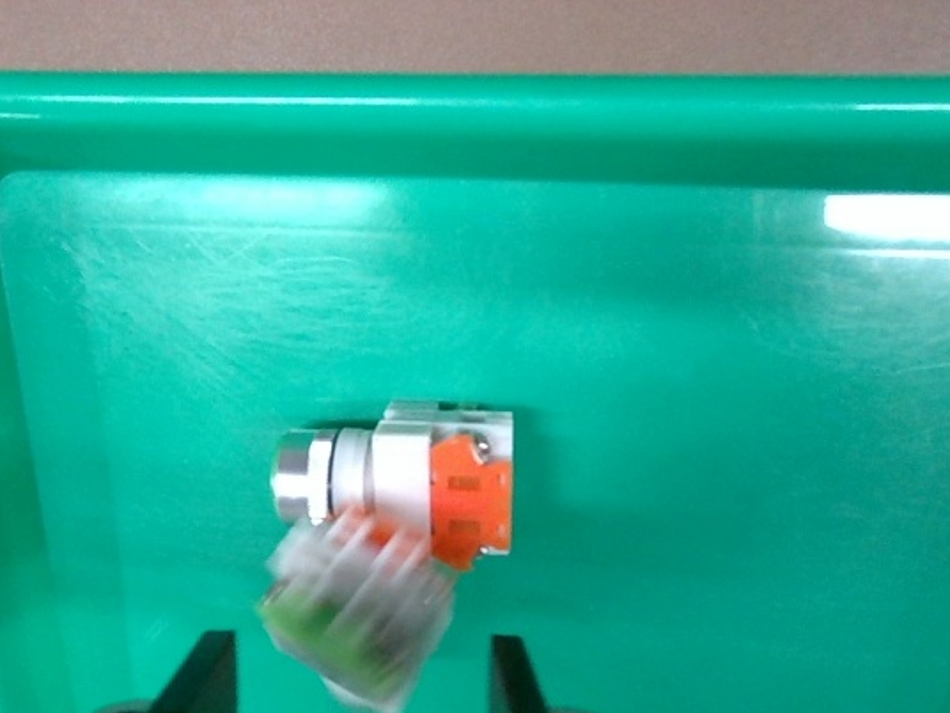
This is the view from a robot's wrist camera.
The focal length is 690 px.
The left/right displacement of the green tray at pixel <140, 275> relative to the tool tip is 64 millimetres to the left.
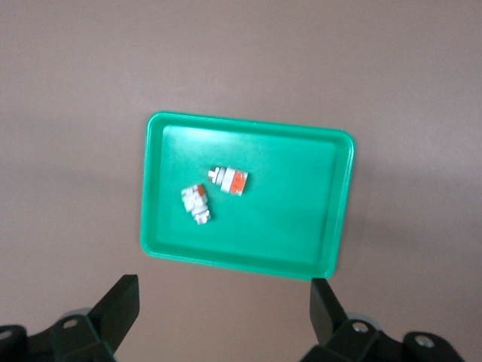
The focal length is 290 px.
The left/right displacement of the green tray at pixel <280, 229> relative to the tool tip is 74 millimetres to the right.
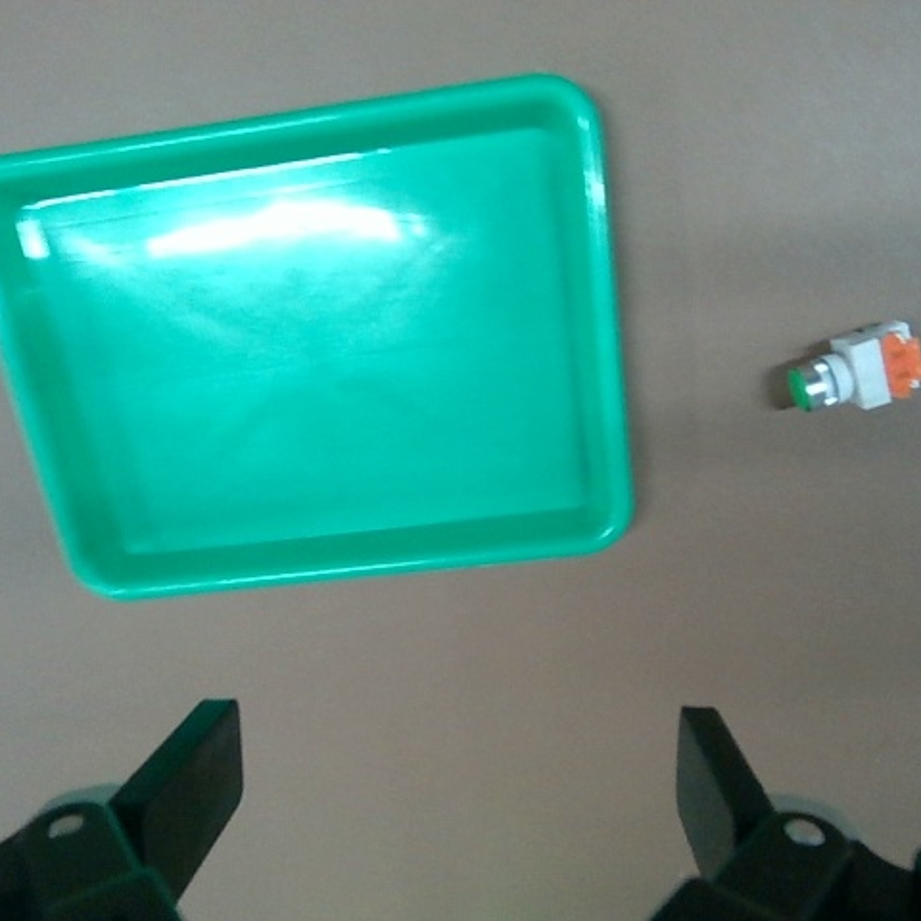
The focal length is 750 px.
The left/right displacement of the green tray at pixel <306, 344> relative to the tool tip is 104 millimetres to the left.
